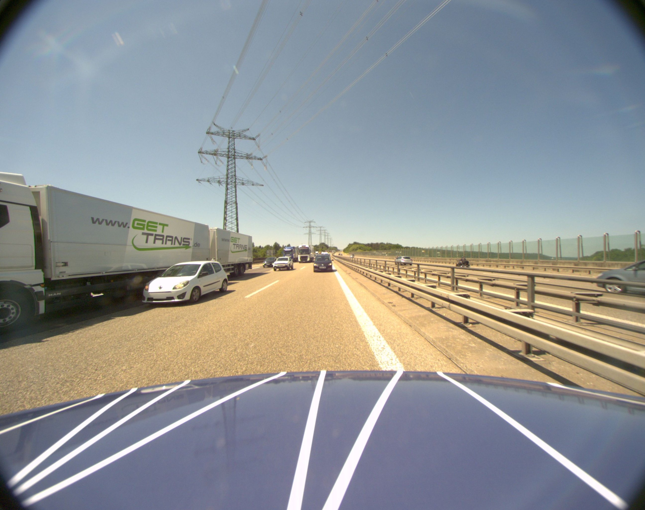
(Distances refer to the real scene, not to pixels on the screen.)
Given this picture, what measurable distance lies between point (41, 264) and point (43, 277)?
398 mm

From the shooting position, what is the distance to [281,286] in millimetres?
12636

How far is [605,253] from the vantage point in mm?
19674

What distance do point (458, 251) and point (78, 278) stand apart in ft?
156

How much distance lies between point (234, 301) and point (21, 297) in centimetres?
519

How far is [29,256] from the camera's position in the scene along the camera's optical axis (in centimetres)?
560

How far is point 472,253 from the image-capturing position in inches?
1483

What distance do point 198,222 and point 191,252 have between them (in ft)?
6.31

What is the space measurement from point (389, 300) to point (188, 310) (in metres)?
6.64

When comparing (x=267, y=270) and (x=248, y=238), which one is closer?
(x=248, y=238)

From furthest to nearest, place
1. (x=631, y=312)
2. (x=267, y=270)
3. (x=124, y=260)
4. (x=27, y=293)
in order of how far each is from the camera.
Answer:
(x=267, y=270), (x=124, y=260), (x=27, y=293), (x=631, y=312)

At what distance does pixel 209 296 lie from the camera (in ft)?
33.0

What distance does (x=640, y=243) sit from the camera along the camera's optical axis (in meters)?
17.6

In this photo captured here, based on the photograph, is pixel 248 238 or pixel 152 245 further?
pixel 248 238

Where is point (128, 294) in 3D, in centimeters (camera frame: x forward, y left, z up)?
(828, 715, -136)

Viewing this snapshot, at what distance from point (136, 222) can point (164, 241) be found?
1496 millimetres

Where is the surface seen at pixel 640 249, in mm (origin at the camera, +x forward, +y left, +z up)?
(17573, -24555, 627)

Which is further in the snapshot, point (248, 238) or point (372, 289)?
point (248, 238)

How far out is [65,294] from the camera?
6.30m

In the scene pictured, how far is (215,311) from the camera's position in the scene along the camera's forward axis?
724 cm

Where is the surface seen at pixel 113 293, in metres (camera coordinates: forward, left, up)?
(8.31, 7.72, -1.31)

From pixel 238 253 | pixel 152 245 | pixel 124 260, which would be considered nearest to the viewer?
pixel 124 260

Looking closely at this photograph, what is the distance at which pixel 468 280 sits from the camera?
837cm
